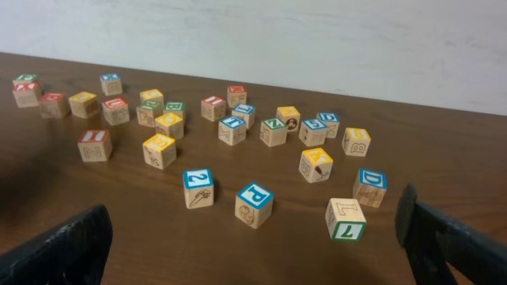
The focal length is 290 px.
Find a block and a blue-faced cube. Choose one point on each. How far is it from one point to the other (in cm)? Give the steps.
Block: at (255, 197), depth ≈ 29.3 cm
Blue-faced cube: at (370, 183), depth ≈ 32.6 cm
Gap in the image plane ≈ 13.3 cm
Depth gap = 32.6 - 29.3 = 3.3 cm
Distance = sqrt(gap in the image plane^2 + depth gap^2) = sqrt(13.3^2 + 3.3^2) = 13.7 cm
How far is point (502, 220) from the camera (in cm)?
33.5
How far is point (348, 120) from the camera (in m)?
0.516
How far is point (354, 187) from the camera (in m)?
0.346
